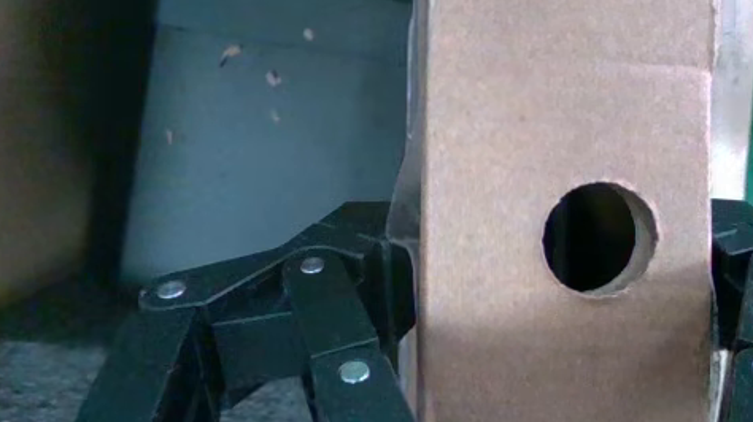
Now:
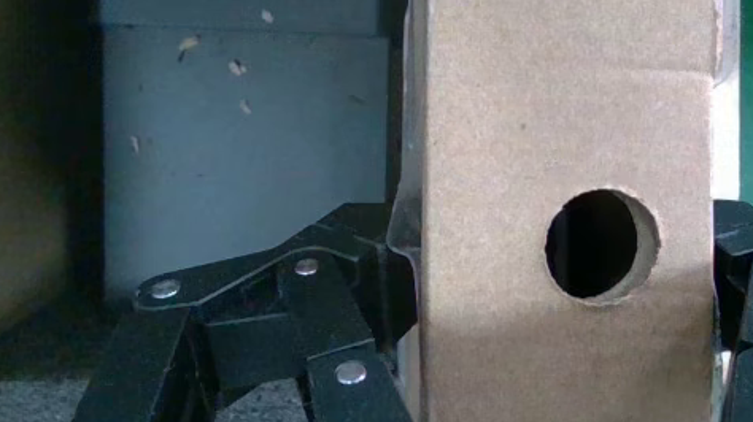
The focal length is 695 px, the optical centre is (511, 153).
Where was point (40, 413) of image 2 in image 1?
[50, 375]
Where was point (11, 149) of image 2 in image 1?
[57, 129]
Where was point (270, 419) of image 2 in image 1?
[262, 410]
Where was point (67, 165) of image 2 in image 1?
[103, 151]
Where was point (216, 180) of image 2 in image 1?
[240, 180]
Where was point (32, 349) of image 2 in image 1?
[48, 318]
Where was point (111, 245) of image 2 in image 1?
[134, 230]
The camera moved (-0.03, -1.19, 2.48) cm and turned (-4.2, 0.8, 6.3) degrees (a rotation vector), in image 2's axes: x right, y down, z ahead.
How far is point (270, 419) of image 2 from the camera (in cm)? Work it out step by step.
Match in image 1: (262, 410)
Lens distortion: small
Corrected for the turn = (262, 410) rotated by (4.2, -0.8, -6.3) degrees = (284, 380)
Disparity in y = 380 - 419 = -39 px
Pixels from centre = 380 - 153 = 227 px
Depth = (focal length · move down - pixels from centre · move ahead) / disparity = (695 · (-1.19) - 227 · 2.48) / (-39) = (-827.05 - 562.96) / (-39) = -1390.01 / (-39) = 35.6 cm
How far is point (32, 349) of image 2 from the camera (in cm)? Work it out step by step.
Match in image 1: (48, 318)
Lens distortion: small
Corrected for the turn = (48, 318) rotated by (4.2, -0.8, -6.3) degrees = (60, 316)
Disparity in y = 316 - 349 = -33 px
Pixels from centre = 316 - 153 = 163 px
Depth = (focal length · move down - pixels from centre · move ahead) / disparity = (695 · (-1.19) - 163 · 2.48) / (-33) = (-827.05 - 404.24) / (-33) = -1231.29 / (-33) = 37.3 cm
